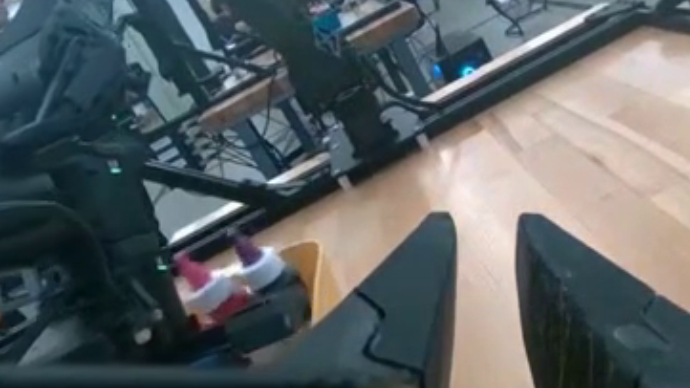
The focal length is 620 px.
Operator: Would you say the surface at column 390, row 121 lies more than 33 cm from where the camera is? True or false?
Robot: True.
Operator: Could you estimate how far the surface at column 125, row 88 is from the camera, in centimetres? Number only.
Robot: 37.6
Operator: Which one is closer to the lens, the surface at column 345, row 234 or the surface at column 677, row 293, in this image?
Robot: surface at column 677, row 293
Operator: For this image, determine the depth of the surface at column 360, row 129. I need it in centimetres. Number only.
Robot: 76.6
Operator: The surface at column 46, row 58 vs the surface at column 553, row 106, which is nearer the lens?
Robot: surface at column 46, row 58
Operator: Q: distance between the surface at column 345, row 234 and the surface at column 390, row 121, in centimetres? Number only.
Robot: 19.4
